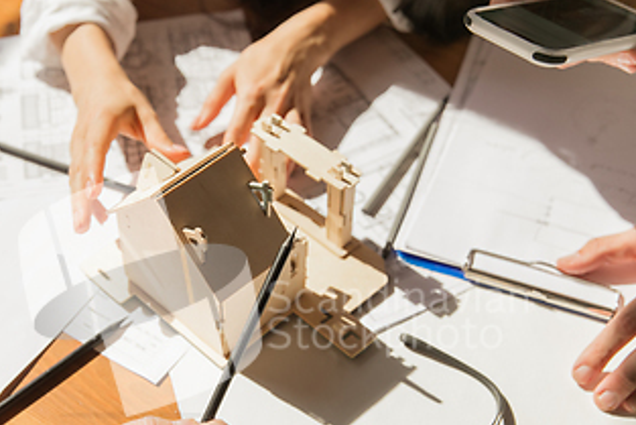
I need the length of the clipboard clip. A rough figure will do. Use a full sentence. Measured end to end, the clipboard clip is approximately 11 cm.
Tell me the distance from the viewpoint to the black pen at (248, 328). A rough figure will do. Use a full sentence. The camera sees the black pen at (248, 328) at a depth of 54 cm.
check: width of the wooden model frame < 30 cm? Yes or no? Yes
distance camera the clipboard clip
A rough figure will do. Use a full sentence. The estimated depth of the clipboard clip from the camera is 58 cm.
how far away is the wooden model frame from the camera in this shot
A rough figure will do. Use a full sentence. The estimated depth of the wooden model frame from the camera is 51 cm.
